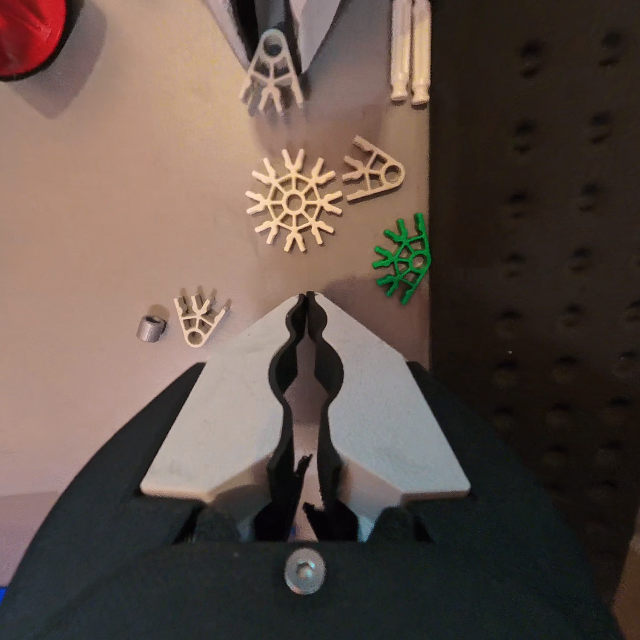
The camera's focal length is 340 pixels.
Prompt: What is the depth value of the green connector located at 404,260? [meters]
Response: 0.145 m

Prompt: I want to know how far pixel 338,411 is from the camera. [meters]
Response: 0.079 m

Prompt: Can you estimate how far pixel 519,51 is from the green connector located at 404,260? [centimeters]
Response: 7.3 cm

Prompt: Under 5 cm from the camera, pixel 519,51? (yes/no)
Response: no

